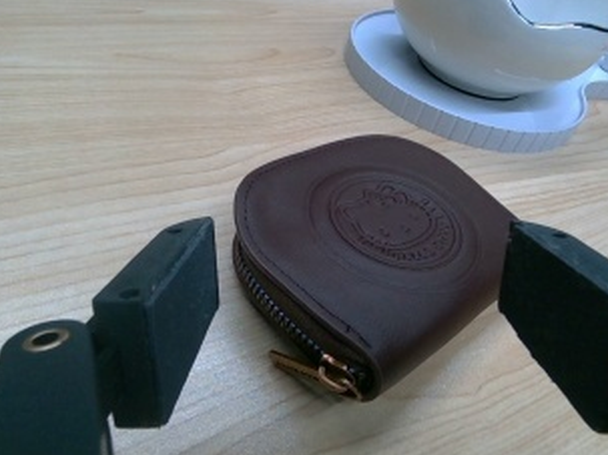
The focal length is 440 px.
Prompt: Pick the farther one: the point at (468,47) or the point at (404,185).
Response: The point at (468,47).

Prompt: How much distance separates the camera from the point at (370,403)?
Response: 13.8 cm.

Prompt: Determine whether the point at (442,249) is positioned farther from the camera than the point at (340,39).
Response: No.

